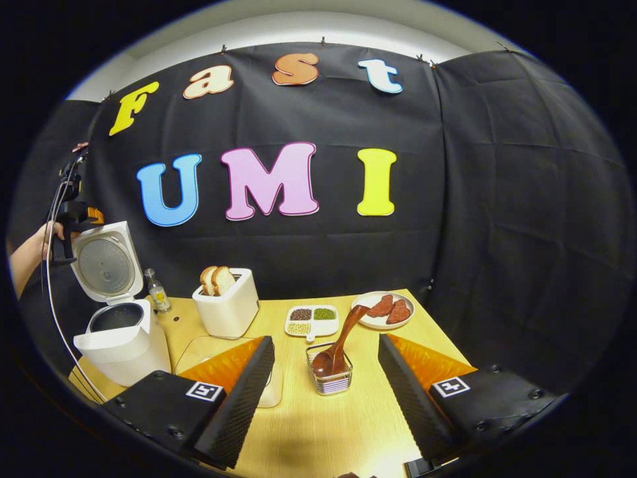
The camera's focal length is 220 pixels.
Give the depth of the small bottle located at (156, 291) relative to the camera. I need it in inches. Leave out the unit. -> 22.5
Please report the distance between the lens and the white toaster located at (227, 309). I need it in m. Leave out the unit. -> 0.481
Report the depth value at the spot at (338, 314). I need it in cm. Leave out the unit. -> 60.3
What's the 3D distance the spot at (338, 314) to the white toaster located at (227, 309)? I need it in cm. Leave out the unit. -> 32.3
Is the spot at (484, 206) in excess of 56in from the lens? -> No.
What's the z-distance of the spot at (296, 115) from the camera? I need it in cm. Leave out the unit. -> 67.3
